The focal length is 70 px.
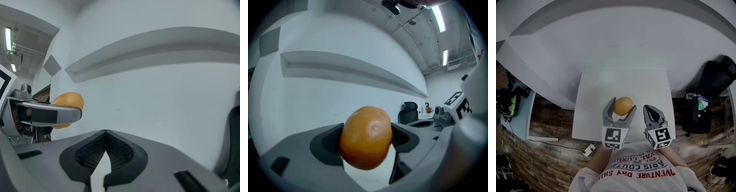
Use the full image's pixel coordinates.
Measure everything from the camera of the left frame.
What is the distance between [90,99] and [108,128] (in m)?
0.31

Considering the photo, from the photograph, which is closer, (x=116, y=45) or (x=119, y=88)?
(x=116, y=45)

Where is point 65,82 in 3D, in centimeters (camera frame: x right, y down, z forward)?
(-59.4, -15.3, 65.7)

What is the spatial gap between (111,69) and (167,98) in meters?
0.44

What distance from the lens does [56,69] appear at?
64.7 cm

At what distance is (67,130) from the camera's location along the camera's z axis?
0.63 m

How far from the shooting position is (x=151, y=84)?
452mm

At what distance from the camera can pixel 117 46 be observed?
433mm

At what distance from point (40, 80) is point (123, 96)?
8.028 feet

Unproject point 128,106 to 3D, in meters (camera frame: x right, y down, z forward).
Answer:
(0.060, 0.070, 0.503)

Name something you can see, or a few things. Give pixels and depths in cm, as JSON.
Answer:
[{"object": "food", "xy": [67, 104], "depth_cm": 10.8}]

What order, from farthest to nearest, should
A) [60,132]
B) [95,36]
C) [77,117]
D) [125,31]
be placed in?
1. [60,132]
2. [95,36]
3. [125,31]
4. [77,117]

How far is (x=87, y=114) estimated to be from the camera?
649mm

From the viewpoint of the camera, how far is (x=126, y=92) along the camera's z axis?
51.3 cm

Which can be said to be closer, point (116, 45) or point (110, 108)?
point (116, 45)

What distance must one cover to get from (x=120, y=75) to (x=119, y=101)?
19.4 centimetres

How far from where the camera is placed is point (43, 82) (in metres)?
1.16

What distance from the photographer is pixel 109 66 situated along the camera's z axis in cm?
57.7
